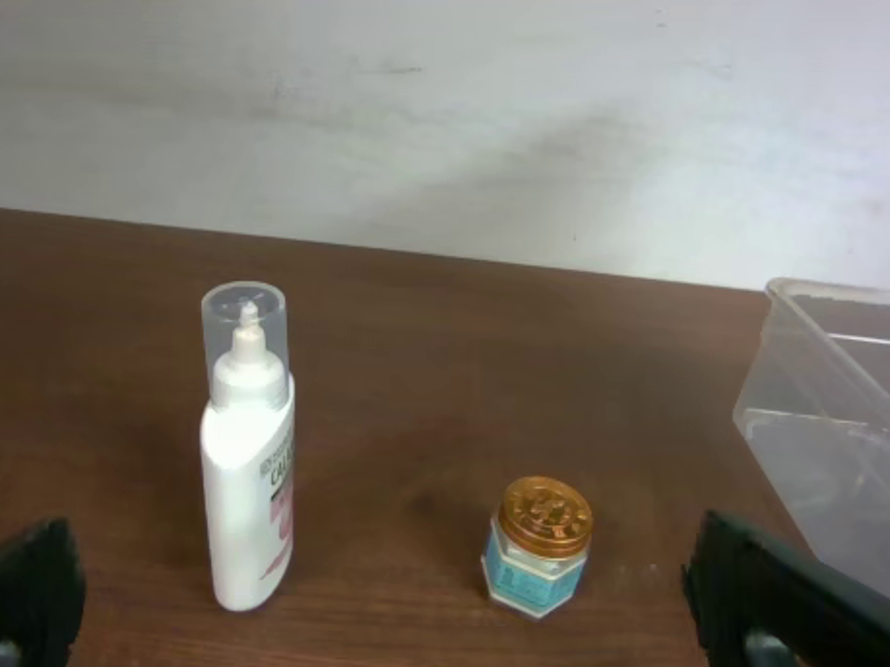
The in-plane displacement between the gripper axis and the small gold-lidded jar at (534, 557) amounts to 6.0 cm to the right and 13.1 cm down.
In the gripper's forward direction, the gap from the tips to the container at (875, 400) measures 18.0 cm.
The white bottle at (249, 412) lies roughly 14.0 cm from the fingertips.
With respect to the gripper tips, the lateral displacement of the container at (875, 400) is 22.9 cm to the right.
The distance from the camera to the small gold-lidded jar at (534, 557) is 26.3 cm.
